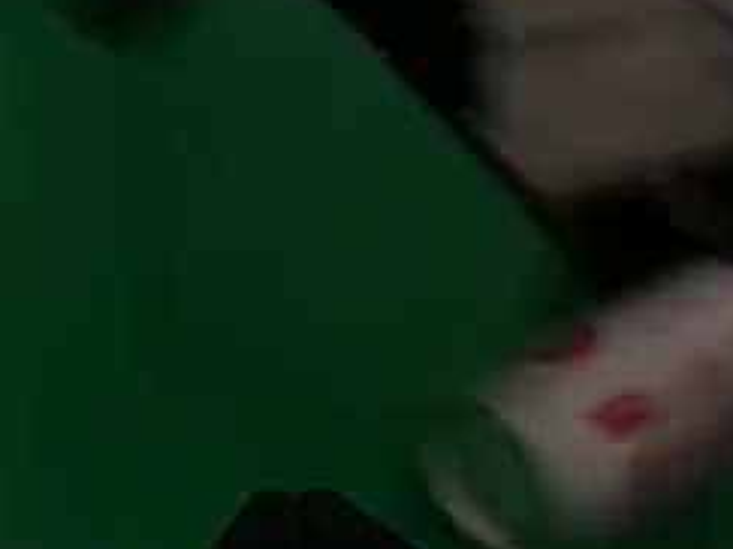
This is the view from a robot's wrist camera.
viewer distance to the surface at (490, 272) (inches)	17.2
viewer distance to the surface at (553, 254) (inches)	17.8
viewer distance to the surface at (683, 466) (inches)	12.5
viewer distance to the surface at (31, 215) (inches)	15.5
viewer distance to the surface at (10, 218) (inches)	15.4
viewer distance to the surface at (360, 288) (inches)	16.1
